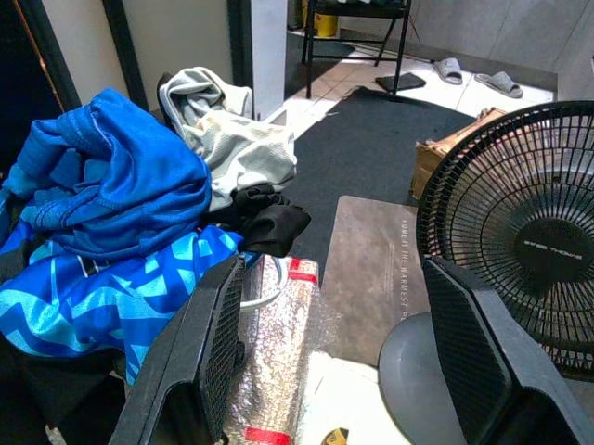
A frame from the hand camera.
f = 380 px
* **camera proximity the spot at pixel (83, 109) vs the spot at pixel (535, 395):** spot at pixel (535, 395)
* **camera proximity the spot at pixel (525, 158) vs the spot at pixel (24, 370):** spot at pixel (24, 370)
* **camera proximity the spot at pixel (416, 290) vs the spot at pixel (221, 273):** spot at pixel (221, 273)
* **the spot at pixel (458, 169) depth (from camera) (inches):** 19.7
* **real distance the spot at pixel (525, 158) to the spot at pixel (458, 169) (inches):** 3.1
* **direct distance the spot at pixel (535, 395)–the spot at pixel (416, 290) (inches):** 39.7
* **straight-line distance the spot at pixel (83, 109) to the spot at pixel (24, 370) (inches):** 9.9
